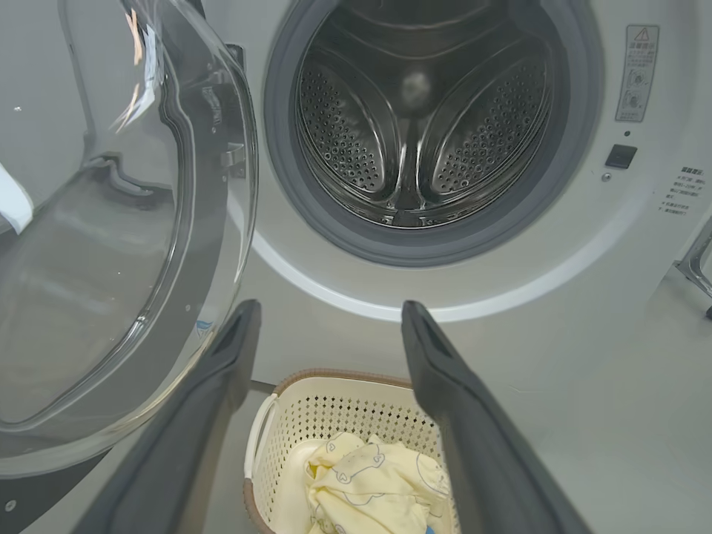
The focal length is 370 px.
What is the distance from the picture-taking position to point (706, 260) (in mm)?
1090

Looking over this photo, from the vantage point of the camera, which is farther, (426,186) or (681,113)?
(426,186)

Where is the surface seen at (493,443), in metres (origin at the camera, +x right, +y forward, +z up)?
(0.025, 0.069, -0.032)

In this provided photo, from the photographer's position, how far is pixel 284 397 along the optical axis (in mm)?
484

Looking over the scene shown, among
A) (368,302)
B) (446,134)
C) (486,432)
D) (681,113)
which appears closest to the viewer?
(486,432)

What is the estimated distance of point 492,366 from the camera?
512 millimetres

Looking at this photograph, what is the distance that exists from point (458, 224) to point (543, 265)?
0.344 feet

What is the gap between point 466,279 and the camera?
1.522 ft

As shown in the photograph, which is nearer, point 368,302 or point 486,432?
point 486,432

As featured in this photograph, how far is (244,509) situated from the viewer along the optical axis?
47.5cm

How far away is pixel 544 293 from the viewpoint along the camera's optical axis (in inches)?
17.13

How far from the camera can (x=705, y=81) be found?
0.303 metres

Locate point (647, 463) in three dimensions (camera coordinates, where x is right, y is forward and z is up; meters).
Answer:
(0.472, 0.612, -0.319)

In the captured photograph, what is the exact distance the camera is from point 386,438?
0.561 meters

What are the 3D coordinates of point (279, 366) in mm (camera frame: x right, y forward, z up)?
(-120, 581, -158)

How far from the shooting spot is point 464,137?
0.663m

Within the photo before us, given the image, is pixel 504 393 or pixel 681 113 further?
pixel 504 393

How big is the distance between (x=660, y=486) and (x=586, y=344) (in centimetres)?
32.9

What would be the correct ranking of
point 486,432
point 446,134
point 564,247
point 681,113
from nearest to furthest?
1. point 486,432
2. point 681,113
3. point 564,247
4. point 446,134

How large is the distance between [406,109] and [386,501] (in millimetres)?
597

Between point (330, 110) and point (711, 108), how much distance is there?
496mm

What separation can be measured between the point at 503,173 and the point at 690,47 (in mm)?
181

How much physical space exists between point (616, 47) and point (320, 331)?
1.460 feet
